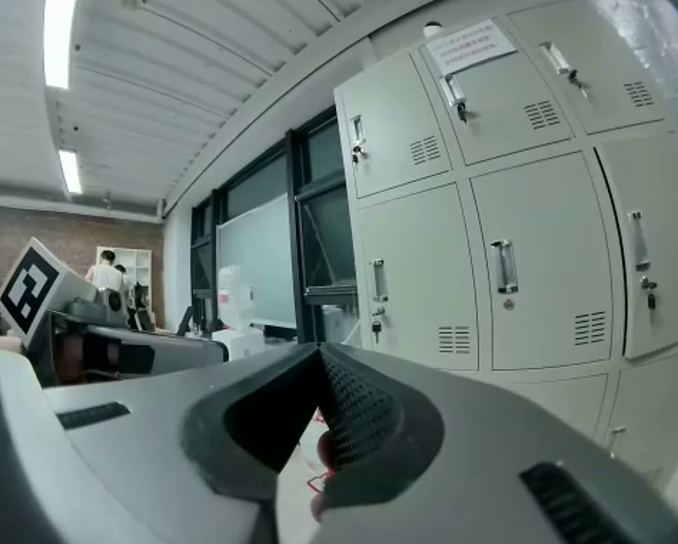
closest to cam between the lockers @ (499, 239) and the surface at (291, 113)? The lockers @ (499, 239).
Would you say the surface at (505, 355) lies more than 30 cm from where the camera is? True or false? True.
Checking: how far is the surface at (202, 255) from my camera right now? Approximately 317.1 cm.
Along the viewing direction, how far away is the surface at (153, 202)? Approximately 333.6 cm.
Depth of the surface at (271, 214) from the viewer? Approximately 206.8 cm.
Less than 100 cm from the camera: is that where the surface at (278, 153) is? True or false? False.
